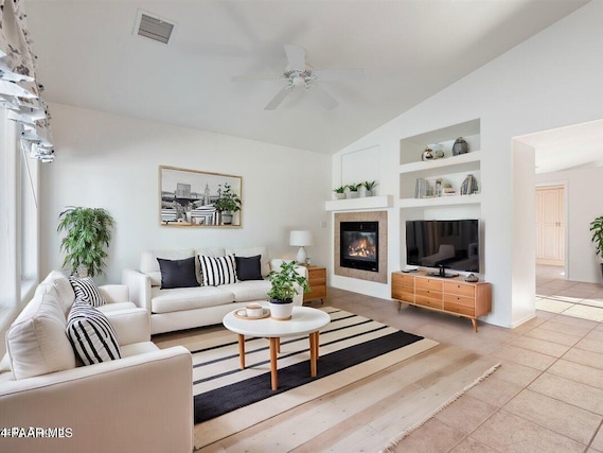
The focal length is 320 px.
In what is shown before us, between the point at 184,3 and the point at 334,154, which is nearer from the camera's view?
the point at 184,3

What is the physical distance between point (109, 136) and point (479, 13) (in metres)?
4.31

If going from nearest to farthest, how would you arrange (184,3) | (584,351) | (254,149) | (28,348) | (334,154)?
1. (28,348)
2. (184,3)
3. (584,351)
4. (254,149)
5. (334,154)

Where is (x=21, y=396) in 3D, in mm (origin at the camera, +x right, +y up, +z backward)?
(-1040, -631, -1190)

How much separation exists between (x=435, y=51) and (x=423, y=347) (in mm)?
3186

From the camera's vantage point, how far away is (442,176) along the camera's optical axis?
4841 mm

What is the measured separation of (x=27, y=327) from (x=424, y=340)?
3265mm

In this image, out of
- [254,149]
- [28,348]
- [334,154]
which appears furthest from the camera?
[334,154]

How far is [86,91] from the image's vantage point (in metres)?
3.45

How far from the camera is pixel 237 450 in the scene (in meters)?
1.73

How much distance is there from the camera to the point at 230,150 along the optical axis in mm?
4881

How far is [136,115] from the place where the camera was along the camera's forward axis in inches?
158

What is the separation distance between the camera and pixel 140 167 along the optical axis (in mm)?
4151

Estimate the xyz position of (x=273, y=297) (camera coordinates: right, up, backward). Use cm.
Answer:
(-23, -60, -267)

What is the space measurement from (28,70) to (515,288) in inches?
183

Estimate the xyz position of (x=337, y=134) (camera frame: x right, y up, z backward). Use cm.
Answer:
(61, 155, -530)

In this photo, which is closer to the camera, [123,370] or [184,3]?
[123,370]

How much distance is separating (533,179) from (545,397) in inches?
117

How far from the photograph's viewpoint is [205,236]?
4.65 meters

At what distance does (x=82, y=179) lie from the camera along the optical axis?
3.78 m

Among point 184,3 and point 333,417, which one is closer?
point 333,417

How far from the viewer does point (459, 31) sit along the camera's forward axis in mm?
3226

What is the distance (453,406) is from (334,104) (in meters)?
2.87
